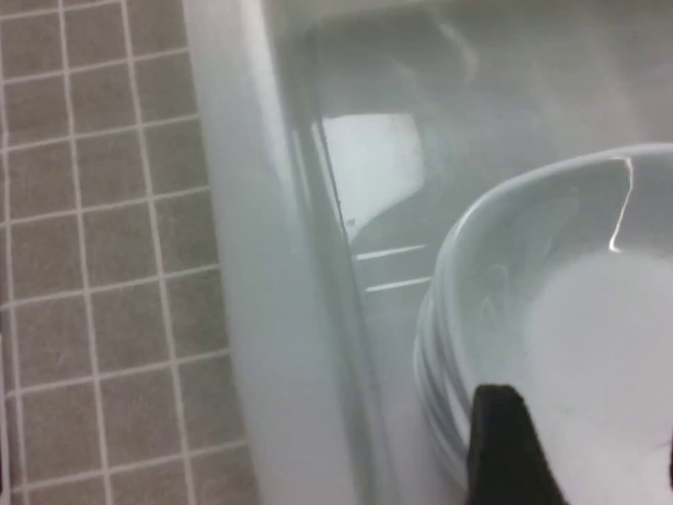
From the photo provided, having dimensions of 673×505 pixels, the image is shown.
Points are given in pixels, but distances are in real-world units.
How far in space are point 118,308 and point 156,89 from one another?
138mm

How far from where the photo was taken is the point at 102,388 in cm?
33.1

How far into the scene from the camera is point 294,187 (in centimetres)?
21.1

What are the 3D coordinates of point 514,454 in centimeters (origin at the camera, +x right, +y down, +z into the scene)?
(2.5, 2.8, 8.8)

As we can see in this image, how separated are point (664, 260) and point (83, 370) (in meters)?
0.28

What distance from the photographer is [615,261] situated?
223 millimetres

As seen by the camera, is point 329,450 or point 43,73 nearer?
point 329,450

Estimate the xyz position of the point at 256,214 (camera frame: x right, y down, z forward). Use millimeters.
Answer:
(-26, -12, 207)

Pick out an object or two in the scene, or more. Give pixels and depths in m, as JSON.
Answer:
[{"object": "top dish", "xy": [609, 280], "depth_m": 0.222}]

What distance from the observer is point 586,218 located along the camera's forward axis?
220mm

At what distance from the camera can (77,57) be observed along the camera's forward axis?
406mm

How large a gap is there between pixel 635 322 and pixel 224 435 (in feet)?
0.66

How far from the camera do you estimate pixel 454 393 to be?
20.6 cm

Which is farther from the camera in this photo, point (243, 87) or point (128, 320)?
point (128, 320)

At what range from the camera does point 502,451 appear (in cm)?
8.9

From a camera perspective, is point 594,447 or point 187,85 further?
point 187,85

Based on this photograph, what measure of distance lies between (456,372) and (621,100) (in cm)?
24.5

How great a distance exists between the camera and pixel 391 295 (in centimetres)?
33.1
